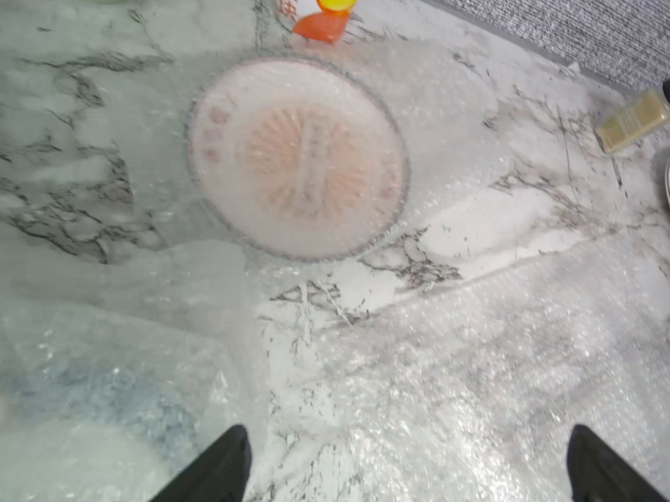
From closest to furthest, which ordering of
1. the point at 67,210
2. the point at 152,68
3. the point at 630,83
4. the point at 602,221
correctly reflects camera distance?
the point at 67,210, the point at 152,68, the point at 602,221, the point at 630,83

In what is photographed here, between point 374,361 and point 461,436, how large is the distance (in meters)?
0.095

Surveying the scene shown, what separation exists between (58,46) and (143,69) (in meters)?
0.051

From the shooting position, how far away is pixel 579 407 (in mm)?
310

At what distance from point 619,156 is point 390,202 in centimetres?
37.6

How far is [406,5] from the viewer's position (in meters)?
0.388

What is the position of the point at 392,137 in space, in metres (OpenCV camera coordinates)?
(0.058, -0.105, 0.336)

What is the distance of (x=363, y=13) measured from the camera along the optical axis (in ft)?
1.205

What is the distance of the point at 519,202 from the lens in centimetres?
35.8

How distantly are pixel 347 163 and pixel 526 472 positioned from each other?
299mm

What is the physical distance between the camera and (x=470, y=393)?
0.288 metres

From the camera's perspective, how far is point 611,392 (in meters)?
0.323

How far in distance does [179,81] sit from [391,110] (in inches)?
7.23

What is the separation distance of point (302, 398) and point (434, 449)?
11.3 cm

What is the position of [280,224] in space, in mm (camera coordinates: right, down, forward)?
(-40, -20, 289)

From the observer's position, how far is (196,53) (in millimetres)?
308

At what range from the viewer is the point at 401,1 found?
0.387m

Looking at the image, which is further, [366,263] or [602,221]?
[602,221]

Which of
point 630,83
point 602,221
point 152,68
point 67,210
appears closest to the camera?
point 67,210

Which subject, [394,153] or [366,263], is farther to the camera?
[394,153]

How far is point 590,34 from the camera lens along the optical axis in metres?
0.445

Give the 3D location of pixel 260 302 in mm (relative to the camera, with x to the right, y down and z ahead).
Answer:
(-51, 35, 271)
